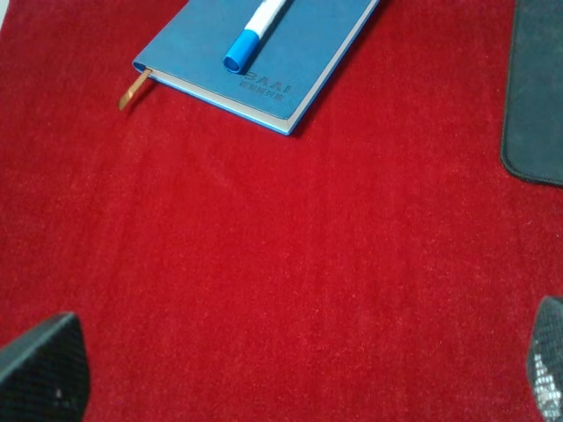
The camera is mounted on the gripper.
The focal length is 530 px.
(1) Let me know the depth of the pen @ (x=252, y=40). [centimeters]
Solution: Estimated at 46.4 centimeters.
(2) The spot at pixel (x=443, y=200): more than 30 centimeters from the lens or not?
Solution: yes
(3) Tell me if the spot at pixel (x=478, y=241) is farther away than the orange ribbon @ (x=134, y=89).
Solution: no
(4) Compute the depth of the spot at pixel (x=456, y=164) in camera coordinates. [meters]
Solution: Its depth is about 0.432 meters.
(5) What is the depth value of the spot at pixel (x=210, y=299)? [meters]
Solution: I'd say 0.379 meters.
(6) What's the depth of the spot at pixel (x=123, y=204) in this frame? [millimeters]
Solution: That's 432 millimeters.
